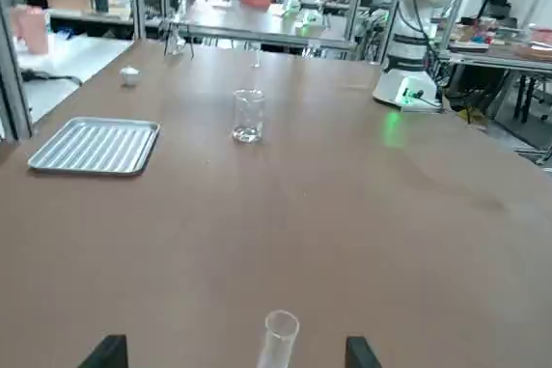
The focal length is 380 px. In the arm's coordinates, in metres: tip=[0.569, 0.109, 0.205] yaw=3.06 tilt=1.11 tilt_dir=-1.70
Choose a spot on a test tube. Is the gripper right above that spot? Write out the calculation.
Test tube: at (272, 365)
Spot straight below the gripper: below the picture
Offset right in the picture: about 0.020 m
Offset up in the picture: about 0.028 m
Picture right, in the arm's axes = (cos(yaw), sin(yaw)) = (cos(3.06), sin(3.06)) = (-0.997, 0.082)
Picture up, in the arm's axes = (-sin(yaw), cos(yaw)) = (-0.082, -0.997)
Move = offset right * picture right + offset up * picture up = 0.020 * (-0.997, 0.082) + 0.028 * (-0.082, -0.997) = (-0.022, -0.026) m
Target = tip + move = (0.569, 0.109) + (-0.022, -0.026) = (0.547, 0.083) m
Distance to move = sqrt((-0.022)^2 + (-0.026)^2) = 0.034 m
Lined up (within 0.02 m)? 0.034 >= 0.02, so no
